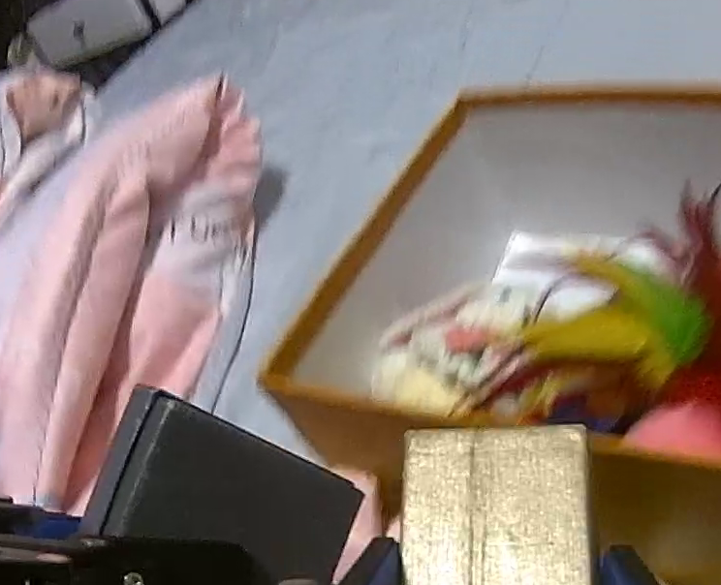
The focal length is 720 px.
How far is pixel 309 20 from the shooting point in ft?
3.365

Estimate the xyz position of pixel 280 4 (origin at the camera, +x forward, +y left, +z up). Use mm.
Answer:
(1159, 151, 487)

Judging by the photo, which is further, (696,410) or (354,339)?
(354,339)

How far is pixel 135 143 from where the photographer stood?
0.549 m

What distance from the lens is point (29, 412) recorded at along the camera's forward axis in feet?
1.433

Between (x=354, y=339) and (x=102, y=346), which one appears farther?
(x=102, y=346)

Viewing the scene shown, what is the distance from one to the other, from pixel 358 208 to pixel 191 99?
17.6 centimetres

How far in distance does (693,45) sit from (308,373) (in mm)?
498

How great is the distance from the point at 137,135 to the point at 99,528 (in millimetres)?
432

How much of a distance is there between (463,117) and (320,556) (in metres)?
0.291

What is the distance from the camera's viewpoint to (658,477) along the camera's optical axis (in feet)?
0.695

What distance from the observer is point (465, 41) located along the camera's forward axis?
76.5 centimetres

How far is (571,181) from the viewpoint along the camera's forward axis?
0.421m

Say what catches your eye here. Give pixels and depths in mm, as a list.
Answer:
- pink garment (62, 260): 477 mm
- grey box (227, 482): 201 mm
- feather toy (711, 327): 271 mm
- gold box (498, 550): 128 mm

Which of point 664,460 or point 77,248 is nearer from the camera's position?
point 664,460

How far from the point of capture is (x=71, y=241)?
48.4 cm

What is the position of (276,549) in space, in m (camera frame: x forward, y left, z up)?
(0.206, 0.027, -0.075)

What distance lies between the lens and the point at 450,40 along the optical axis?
2.576ft
